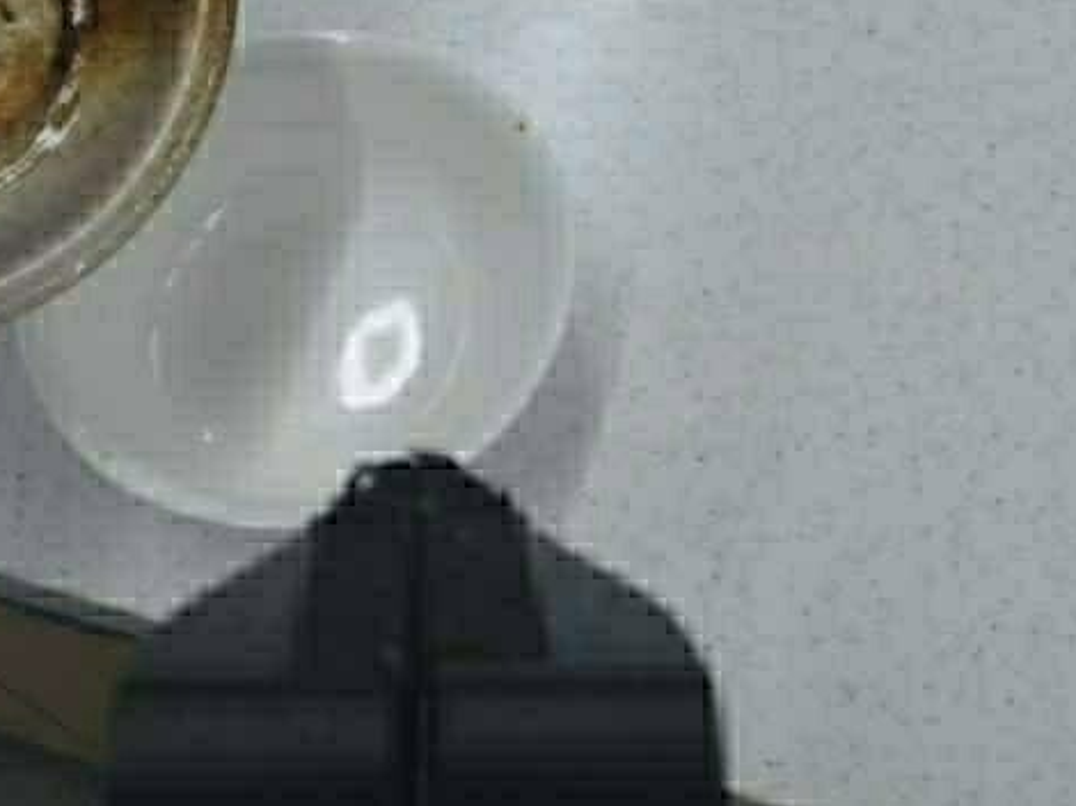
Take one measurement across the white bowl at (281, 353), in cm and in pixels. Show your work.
Physical size ~ 14.0 cm
Edge pixels: (160, 503), (493, 95)
Apparent size = sqrt((493 - 160)**2 + (503 - 95)**2) = 527 px
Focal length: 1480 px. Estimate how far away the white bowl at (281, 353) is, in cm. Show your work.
Distance from the camera = focal length * physical size / apparent size = 1480 * 14.0 / 527 = 39.3 cm
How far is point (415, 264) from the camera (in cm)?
40.4
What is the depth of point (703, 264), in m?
0.402
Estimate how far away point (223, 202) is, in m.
0.414
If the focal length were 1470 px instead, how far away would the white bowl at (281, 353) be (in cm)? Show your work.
Distance from the camera = focal length * physical size / apparent size = 1470 * 14.0 / 527 = 39.1 cm
